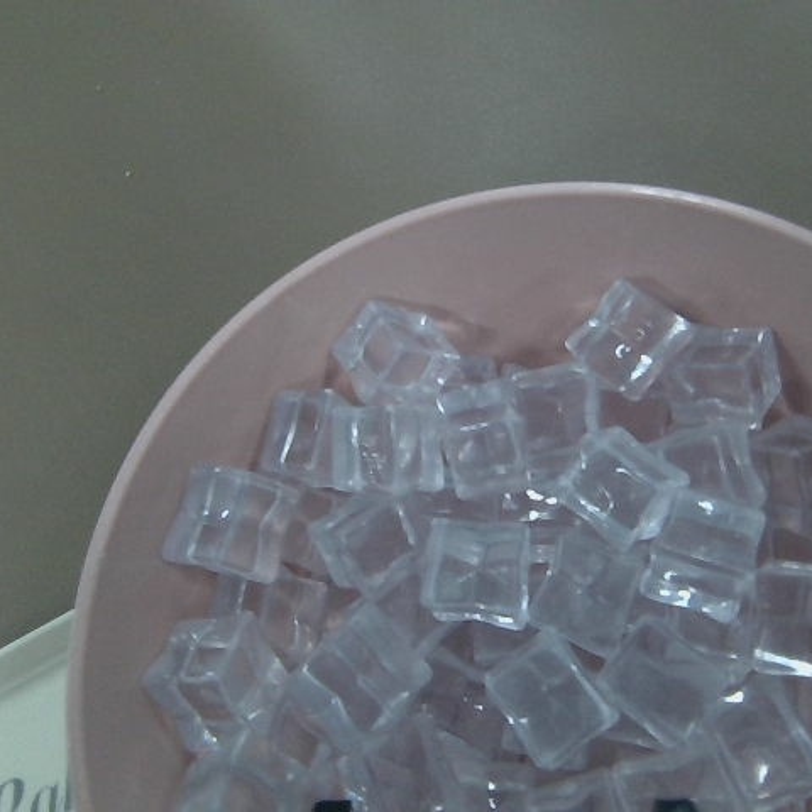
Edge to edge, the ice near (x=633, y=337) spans 2 cm.
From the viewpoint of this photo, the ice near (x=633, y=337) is 20 cm away.
